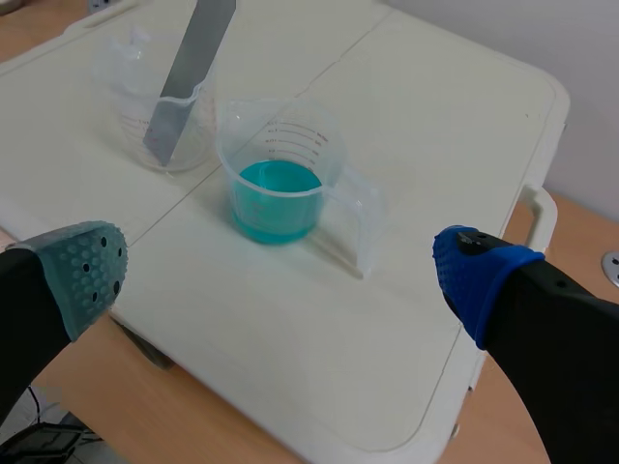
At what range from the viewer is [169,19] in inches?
18.88

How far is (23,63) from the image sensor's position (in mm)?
401

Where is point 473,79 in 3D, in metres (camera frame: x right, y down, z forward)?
(0.207, -0.195, 0.489)

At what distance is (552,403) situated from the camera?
72 mm

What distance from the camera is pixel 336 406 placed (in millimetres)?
264

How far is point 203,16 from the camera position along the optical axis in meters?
0.297

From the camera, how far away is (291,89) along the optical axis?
0.438 metres

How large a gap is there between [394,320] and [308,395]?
0.295 ft

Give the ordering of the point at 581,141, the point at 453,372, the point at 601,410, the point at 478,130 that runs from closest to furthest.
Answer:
the point at 601,410 < the point at 453,372 < the point at 478,130 < the point at 581,141

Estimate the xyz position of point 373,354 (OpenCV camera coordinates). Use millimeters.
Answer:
(45, 95, 287)

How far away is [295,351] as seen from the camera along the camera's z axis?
28.1cm

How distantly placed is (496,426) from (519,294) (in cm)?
50.2

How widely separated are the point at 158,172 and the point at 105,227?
0.273 m

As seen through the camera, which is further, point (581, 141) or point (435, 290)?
point (581, 141)

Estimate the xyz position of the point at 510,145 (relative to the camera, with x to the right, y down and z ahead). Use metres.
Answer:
(0.225, -0.097, 0.432)

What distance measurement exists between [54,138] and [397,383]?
37.8cm

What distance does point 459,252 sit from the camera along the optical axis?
10.0cm

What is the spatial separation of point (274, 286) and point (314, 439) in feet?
0.374

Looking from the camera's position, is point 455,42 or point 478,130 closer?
point 478,130

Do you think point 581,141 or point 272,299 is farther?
point 581,141

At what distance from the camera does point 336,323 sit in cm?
29.6

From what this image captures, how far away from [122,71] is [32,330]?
30.6 cm

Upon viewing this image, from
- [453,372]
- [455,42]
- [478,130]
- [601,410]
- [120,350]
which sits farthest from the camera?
[455,42]
